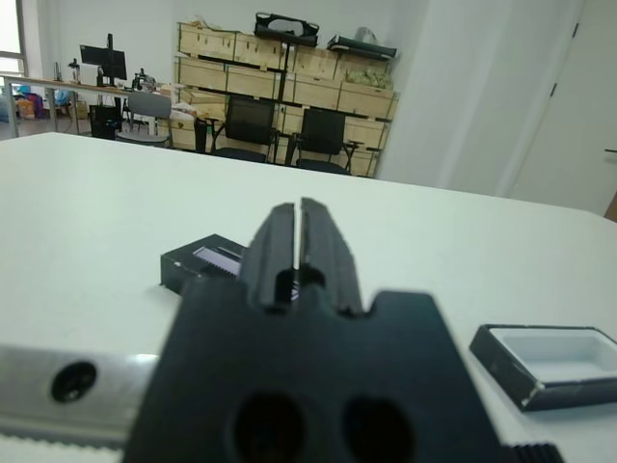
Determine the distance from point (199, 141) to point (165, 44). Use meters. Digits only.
1.39
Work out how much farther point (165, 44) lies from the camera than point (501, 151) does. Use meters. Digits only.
0.45
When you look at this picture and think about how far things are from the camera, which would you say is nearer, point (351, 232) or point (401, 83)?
point (351, 232)
